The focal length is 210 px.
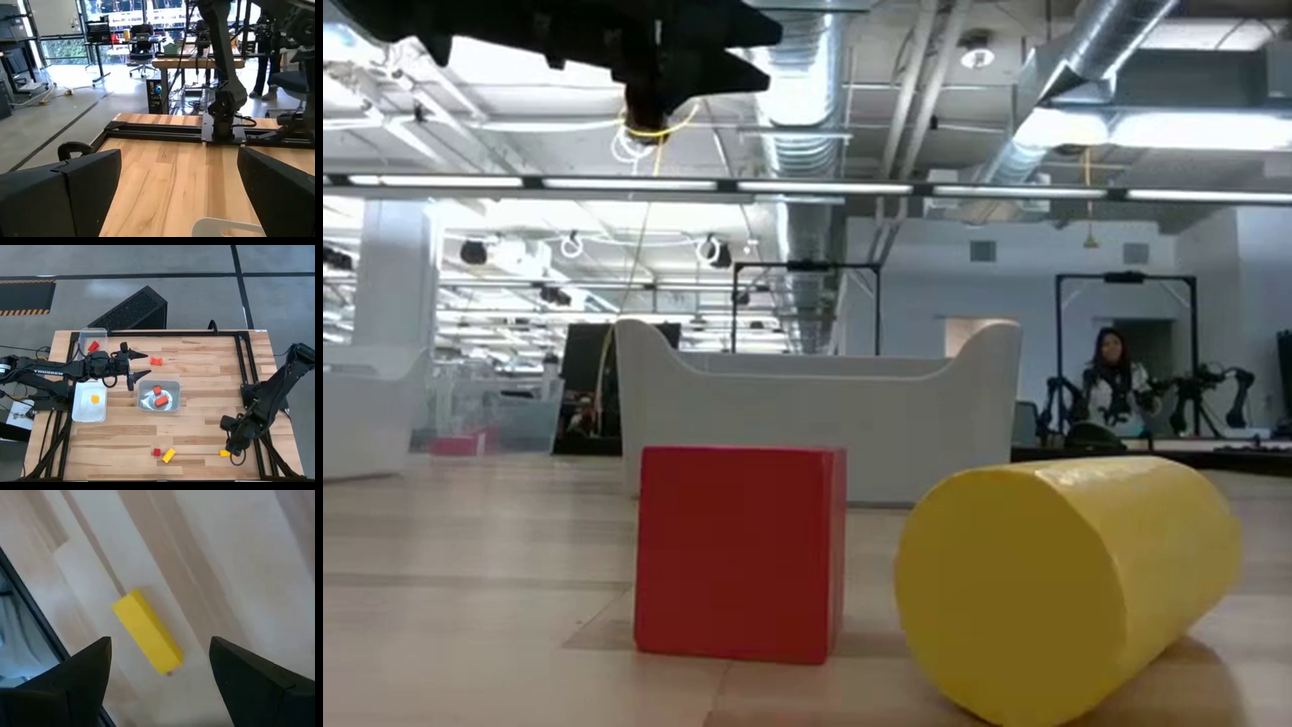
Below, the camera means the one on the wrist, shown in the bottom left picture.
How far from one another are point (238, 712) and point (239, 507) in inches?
4.75

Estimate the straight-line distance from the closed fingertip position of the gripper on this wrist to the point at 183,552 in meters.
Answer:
0.080

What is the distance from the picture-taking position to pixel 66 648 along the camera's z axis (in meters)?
0.229

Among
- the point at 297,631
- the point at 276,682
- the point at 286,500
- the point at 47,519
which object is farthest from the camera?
the point at 47,519

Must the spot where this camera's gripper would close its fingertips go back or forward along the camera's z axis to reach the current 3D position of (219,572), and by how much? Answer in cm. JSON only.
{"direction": "forward", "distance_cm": 4.7}

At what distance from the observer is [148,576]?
0.173 m

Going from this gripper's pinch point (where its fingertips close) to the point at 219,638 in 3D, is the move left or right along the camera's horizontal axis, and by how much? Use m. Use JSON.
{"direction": "right", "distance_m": 0.027}

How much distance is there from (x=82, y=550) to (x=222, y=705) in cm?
18.6

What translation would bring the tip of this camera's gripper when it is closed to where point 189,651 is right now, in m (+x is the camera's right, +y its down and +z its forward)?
(0.025, 0.018, 0.076)

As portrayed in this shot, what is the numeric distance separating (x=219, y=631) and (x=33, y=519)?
190 millimetres

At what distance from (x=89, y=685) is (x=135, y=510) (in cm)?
13.1

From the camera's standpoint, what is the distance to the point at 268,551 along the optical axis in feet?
0.473

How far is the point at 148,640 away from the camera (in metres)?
0.176

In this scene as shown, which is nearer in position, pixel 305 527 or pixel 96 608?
pixel 305 527

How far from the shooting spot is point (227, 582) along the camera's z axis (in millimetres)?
158

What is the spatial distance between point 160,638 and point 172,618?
21 millimetres

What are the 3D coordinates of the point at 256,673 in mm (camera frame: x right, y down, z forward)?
(32, 21, 71)

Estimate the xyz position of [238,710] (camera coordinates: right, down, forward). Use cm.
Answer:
(3.1, 3.9, 8.3)

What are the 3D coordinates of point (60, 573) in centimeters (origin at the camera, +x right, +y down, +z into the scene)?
(-9.3, -3.4, 19.7)

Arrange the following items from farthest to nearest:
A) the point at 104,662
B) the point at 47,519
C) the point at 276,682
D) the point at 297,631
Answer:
1. the point at 47,519
2. the point at 297,631
3. the point at 104,662
4. the point at 276,682

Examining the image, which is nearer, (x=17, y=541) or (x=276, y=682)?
(x=276, y=682)

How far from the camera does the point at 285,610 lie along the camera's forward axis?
154 millimetres

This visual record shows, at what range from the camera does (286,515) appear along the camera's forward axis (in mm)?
135

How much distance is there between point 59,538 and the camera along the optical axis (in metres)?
0.184

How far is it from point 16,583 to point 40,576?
35mm

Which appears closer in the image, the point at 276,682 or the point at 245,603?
the point at 276,682

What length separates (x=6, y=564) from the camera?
21.3cm
